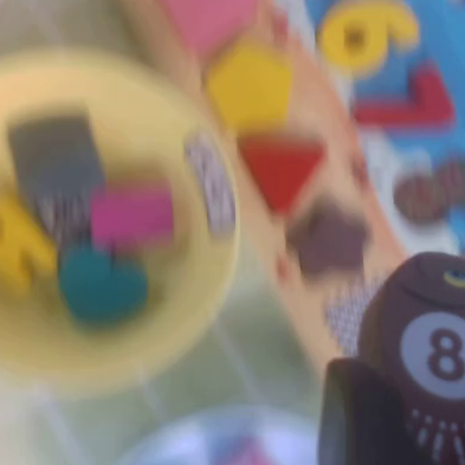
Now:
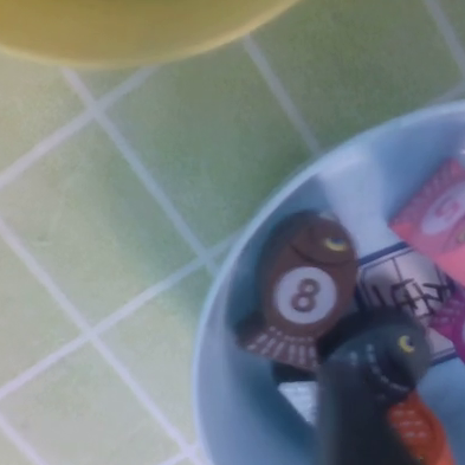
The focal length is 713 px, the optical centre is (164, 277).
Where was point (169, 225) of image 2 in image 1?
[80, 455]
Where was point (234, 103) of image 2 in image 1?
[128, 382]
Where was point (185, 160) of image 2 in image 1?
[95, 414]
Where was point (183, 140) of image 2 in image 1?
[95, 401]
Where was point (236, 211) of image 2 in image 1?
[123, 449]
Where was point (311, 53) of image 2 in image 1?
[175, 359]
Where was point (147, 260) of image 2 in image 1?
out of view
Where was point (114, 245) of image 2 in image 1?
out of view
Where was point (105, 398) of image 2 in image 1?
out of view
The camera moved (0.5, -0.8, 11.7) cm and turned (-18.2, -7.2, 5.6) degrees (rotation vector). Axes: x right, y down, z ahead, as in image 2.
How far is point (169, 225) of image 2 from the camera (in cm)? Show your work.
Match in image 1: (80, 455)
Lens distortion: small
Without the rotation = (80, 455) rotated by (18.2, 7.2, -5.6) degrees = (178, 227)
Shift in x = 178 - 169 = 9 px, too small to triangulate
Estimated depth: about 19.5 cm
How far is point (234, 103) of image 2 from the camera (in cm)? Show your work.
Match in image 1: (128, 382)
Lens distortion: small
Without the rotation = (128, 382) rotated by (18.2, 7.2, -5.6) degrees = (218, 152)
Shift in y = 152 - 103 = 49 px
Pixels from centre = 152 - 277 = -125 px
Depth = (focal length * move down - pixels from centre * move ahead) / shift = (713 * (-0.8) - (-125) * 11.7) / 49 = (-570.4 - (-1462.5)) / 49 = 892.1 / 49 = 18.2 cm
